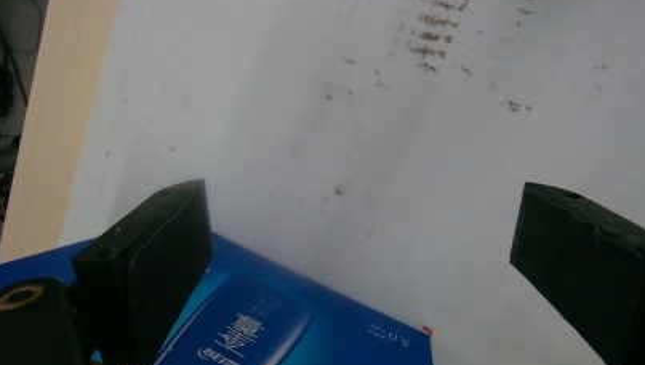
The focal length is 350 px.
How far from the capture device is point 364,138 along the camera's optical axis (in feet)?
0.897

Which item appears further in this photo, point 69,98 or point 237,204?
point 69,98

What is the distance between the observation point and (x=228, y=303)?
22.2 cm

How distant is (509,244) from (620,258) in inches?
8.71

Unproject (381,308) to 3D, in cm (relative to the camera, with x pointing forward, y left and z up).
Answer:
(28.7, -4.9, -10.4)

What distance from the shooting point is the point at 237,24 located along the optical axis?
284 millimetres

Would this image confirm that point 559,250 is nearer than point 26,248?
Yes

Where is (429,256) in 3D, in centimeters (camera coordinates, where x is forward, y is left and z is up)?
(27.3, -8.5, -5.9)

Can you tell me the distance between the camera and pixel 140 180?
32.4 cm

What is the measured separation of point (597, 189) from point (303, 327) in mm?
228

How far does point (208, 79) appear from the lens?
0.296 m

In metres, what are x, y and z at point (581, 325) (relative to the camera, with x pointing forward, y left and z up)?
(0.070, -0.053, -0.030)

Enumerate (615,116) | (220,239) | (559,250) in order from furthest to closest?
(220,239), (615,116), (559,250)

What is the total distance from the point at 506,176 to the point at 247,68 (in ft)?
0.722

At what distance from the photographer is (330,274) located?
0.961 feet

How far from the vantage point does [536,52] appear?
24.1 centimetres

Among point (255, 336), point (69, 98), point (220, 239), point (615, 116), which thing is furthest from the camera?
point (69, 98)

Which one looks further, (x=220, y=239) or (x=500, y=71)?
(x=220, y=239)

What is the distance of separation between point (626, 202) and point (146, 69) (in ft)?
1.288

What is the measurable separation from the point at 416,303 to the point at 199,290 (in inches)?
6.63

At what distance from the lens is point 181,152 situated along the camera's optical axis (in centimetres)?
31.0

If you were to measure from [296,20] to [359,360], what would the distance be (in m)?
0.251

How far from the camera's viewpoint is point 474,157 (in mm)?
258
